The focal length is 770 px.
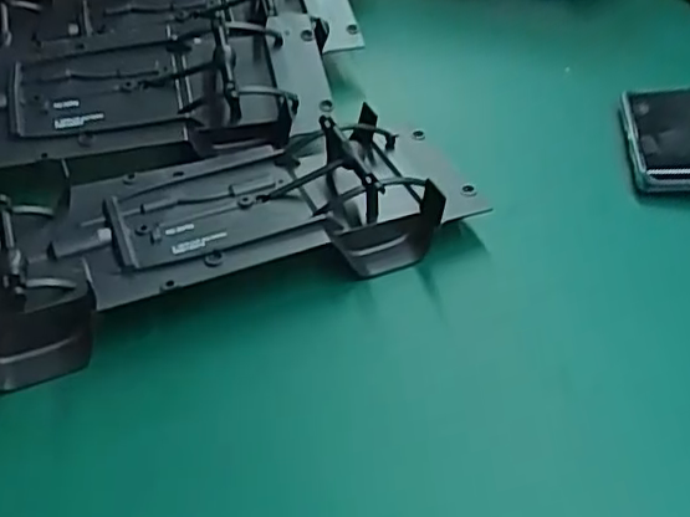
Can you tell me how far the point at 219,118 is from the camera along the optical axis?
12.92 inches

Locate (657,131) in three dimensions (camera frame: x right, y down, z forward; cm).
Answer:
(13.1, -5.4, 32.3)

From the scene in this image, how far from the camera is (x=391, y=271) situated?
0.287m

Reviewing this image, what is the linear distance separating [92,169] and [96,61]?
5.3 centimetres

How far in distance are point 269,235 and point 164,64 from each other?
0.104m

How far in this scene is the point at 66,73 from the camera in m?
0.324

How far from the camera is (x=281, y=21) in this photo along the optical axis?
345mm

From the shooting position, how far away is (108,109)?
321mm

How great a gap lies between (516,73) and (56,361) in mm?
335

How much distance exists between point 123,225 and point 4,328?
0.053 m

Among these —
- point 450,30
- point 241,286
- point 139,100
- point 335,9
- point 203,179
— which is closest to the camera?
point 241,286

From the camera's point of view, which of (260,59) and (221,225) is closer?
(221,225)

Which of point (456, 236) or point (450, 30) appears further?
point (450, 30)

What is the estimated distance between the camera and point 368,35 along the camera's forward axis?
44.5 centimetres

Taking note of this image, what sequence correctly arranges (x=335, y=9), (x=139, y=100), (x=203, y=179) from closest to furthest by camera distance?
(x=203, y=179), (x=139, y=100), (x=335, y=9)

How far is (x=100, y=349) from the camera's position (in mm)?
256

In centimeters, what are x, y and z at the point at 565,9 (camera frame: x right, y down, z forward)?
(12.3, -13.9, 42.8)

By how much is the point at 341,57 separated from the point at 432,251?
5.94 inches

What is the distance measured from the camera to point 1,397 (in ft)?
0.821

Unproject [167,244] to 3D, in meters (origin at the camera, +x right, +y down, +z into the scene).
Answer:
(-0.063, -0.005, 0.274)

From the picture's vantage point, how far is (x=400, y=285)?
287 millimetres

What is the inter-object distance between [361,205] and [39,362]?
4.87 inches

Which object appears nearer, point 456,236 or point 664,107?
point 456,236
